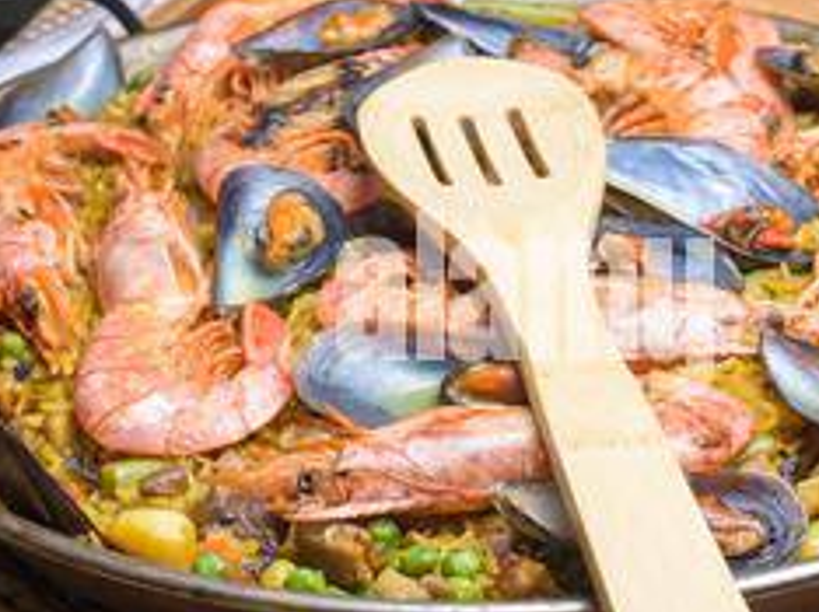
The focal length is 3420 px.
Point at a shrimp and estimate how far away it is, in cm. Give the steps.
Location: (467, 459)
Opposite edges: (222, 487), (747, 410)
Span in the image = √((747 − 222)² + (487 − 410)²) = 531 px
Actual span ≈ 14.9 cm
Distance = focal length × actual span ÷ span in the image = 3420 × 14.9 ÷ 531 = 96.0 cm
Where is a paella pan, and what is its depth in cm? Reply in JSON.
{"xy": [372, 375], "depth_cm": 99.8}
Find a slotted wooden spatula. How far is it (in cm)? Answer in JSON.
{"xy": [596, 417], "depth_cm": 93.7}
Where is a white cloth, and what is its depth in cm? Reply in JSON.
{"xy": [64, 22], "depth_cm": 145.9}
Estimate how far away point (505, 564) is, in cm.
94.4
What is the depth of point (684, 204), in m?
1.080
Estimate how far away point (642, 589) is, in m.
0.884
